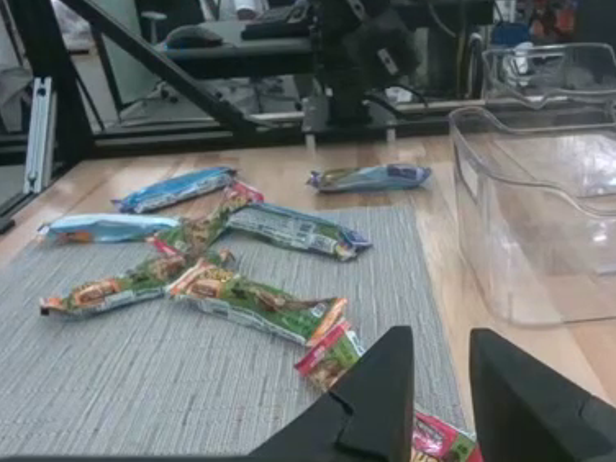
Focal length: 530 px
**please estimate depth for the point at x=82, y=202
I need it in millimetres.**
619mm

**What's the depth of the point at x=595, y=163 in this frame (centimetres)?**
52.8cm

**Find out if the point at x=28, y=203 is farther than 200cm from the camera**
no

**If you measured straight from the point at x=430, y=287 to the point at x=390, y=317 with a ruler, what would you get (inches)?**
1.8in

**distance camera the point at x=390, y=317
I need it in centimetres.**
36.4cm

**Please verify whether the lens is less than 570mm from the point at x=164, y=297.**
yes

